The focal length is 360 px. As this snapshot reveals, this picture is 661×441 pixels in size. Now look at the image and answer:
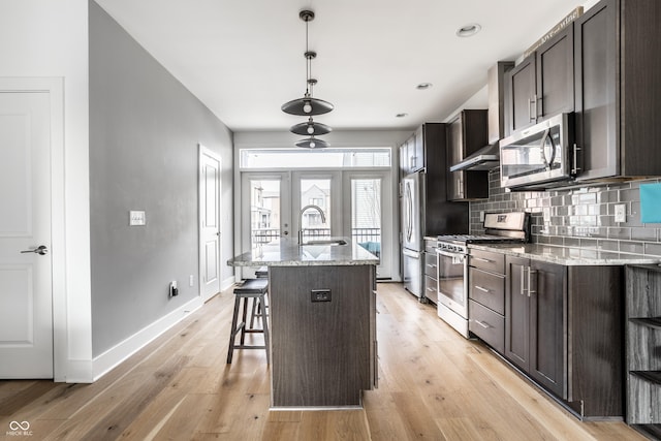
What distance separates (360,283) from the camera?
2094 mm

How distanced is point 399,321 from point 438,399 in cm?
165

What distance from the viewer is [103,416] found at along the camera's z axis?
203 centimetres

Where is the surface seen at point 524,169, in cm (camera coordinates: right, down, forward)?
(149, -39, 279)

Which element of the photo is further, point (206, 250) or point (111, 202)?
point (206, 250)

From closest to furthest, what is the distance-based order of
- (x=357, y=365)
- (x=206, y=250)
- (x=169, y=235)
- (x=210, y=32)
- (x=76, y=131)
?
(x=357, y=365), (x=76, y=131), (x=210, y=32), (x=169, y=235), (x=206, y=250)

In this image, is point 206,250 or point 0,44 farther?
point 206,250

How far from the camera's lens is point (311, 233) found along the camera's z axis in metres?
6.41

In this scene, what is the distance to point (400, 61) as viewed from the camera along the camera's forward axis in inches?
142

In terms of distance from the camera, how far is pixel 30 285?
2.48 meters

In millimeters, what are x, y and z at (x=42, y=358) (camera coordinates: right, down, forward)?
(-1976, 951, 2486)

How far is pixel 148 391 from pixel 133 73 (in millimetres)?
2532

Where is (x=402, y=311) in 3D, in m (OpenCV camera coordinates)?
(0.85, 1.08, 4.30)

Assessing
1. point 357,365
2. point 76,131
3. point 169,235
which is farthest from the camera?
point 169,235

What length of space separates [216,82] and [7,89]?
6.54 feet

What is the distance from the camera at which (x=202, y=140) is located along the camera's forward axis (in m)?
4.82

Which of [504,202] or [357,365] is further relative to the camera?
[504,202]

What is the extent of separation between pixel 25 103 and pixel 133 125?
0.74 meters

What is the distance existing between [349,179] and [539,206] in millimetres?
3485

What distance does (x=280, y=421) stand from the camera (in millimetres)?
1978

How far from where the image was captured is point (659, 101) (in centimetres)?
196

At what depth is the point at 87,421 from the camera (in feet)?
6.50

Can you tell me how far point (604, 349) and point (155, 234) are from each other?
3.56 m
